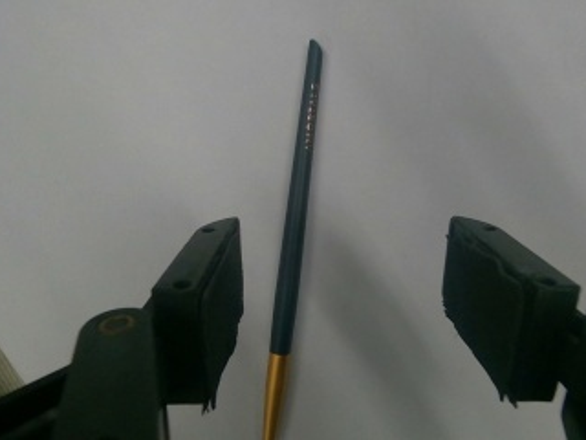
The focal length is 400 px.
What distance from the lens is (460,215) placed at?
14.0 cm

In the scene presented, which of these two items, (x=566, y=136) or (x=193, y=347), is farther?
(x=566, y=136)

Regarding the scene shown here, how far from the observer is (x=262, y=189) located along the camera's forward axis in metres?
0.145

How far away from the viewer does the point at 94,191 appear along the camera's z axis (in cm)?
15.0

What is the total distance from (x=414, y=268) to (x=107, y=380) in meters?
0.111

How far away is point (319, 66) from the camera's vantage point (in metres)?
0.140

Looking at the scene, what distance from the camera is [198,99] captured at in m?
0.145

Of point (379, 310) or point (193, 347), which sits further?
point (379, 310)

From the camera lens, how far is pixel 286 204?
144mm

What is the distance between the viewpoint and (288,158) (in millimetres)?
143

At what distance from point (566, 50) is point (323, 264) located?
0.113 m

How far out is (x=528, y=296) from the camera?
6.7 centimetres

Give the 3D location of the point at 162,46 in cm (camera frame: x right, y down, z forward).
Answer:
(-4.7, -6.3, 14.5)

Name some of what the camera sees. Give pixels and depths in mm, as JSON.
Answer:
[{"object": "pen", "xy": [293, 220], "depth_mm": 142}]

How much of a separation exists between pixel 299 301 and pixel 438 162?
71 mm

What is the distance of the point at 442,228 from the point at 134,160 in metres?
0.114

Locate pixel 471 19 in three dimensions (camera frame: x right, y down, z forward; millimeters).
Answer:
(62, -70, 136)
